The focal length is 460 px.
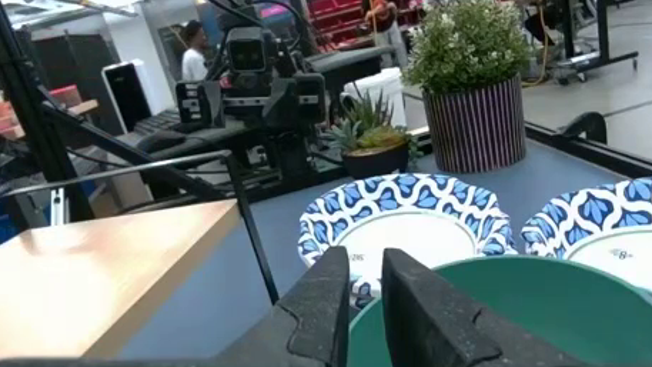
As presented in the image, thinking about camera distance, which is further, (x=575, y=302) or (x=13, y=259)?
(x=13, y=259)

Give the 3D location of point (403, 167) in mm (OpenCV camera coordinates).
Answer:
(117, -24, 696)

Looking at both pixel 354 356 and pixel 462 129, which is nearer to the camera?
pixel 354 356

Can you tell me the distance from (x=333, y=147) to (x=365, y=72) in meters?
0.650

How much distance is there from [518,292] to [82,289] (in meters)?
0.242

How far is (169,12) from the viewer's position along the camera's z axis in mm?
3694

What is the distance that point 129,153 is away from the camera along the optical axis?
2.415ft

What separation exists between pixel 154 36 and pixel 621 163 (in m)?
3.793

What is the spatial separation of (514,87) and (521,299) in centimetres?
42.4

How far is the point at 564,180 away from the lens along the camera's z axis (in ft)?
1.775

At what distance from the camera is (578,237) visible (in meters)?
0.395

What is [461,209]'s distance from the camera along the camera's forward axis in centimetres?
45.8

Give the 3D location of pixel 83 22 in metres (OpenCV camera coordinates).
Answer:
(-1.870, -1.243, 3.482)

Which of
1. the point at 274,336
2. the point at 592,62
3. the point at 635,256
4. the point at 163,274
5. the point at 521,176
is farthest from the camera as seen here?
the point at 592,62

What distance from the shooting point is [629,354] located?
0.711ft

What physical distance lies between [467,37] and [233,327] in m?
0.450

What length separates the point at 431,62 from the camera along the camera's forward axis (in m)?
0.609

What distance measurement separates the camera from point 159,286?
0.215 meters

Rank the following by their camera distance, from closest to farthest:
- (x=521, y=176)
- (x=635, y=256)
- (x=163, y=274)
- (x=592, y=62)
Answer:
(x=163, y=274) → (x=635, y=256) → (x=521, y=176) → (x=592, y=62)

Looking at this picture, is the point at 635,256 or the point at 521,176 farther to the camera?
the point at 521,176

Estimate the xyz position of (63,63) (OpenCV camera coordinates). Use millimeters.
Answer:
(-1287, -587, 2211)

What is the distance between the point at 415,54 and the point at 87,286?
0.523m

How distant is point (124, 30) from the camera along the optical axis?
363.3 cm
